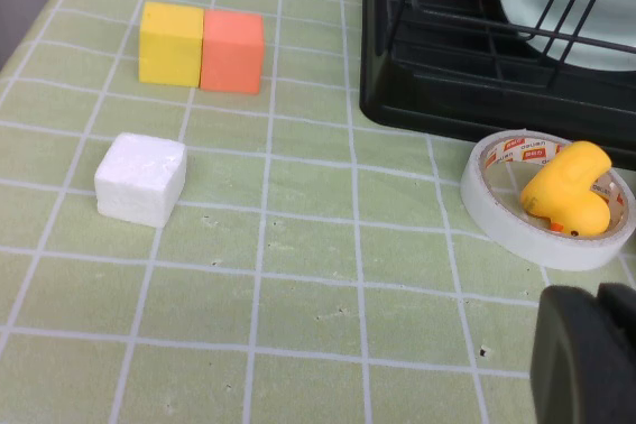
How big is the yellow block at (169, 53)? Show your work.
Physical span ≈ 5.0 cm
Opposite edges: (167, 83), (174, 5)
Span in the image = √((174 - 167)² + (83 - 5)²) = 78 px
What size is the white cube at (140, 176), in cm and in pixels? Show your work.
Physical span ≈ 4.4 cm
Opposite edges: (131, 222), (148, 137)
Span in the image = √((148 - 131)² + (222 - 137)²) = 87 px
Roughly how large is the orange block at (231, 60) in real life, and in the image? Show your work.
Physical span ≈ 5.1 cm
Opposite edges: (229, 91), (235, 12)
Span in the image = √((235 - 229)² + (91 - 12)²) = 79 px
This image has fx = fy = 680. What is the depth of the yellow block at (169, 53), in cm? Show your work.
Depth = focal length × physical span / span in the image = 680 × 5.0 / 78 = 43.6 cm
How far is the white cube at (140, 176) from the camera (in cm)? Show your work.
Depth = focal length × physical span / span in the image = 680 × 4.4 / 87 = 34.4 cm
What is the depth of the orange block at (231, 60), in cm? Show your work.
Depth = focal length × physical span / span in the image = 680 × 5.1 / 79 = 43.9 cm
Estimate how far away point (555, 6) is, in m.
0.459
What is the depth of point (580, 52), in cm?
48.3
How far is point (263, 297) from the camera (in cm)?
31.9
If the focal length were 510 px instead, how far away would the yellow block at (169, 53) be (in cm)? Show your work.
Depth = focal length × physical span / span in the image = 510 × 5.0 / 78 = 32.7 cm
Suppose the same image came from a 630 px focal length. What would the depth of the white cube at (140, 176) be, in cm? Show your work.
Depth = focal length × physical span / span in the image = 630 × 4.4 / 87 = 31.9 cm
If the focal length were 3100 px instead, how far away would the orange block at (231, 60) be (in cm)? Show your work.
Depth = focal length × physical span / span in the image = 3100 × 5.1 / 79 = 200.1 cm
